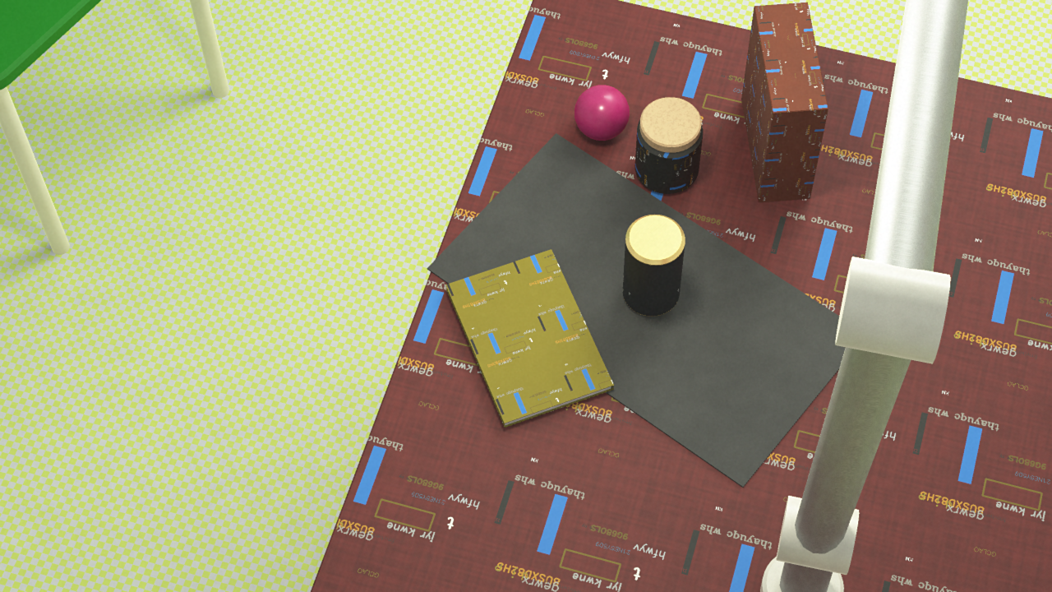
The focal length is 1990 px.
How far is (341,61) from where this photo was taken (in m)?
3.332

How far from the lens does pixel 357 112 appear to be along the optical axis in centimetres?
327.9

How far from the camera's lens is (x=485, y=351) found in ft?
7.423

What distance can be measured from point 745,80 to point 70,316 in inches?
48.07

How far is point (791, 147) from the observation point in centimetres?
227.9

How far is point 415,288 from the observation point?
3108mm

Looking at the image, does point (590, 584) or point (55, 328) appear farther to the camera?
point (55, 328)

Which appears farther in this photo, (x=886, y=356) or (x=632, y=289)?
(x=632, y=289)

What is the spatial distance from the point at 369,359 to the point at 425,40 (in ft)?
2.012

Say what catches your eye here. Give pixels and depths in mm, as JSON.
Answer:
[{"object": "ball", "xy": [602, 113], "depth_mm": 2370}, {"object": "can", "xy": [652, 265], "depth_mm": 2194}]

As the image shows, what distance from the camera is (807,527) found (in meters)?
1.896

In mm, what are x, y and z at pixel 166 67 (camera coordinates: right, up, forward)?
(-601, 381, 3330)

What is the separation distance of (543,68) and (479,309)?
361 millimetres

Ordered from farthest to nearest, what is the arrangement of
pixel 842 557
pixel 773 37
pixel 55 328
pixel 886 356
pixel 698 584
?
pixel 55 328 → pixel 773 37 → pixel 698 584 → pixel 842 557 → pixel 886 356

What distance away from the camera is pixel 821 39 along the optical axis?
334.3 centimetres

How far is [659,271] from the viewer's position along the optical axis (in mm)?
2205

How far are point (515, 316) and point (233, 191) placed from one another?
41.09 inches

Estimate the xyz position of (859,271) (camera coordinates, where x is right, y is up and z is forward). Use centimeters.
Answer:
(23.7, 1.7, 141.9)
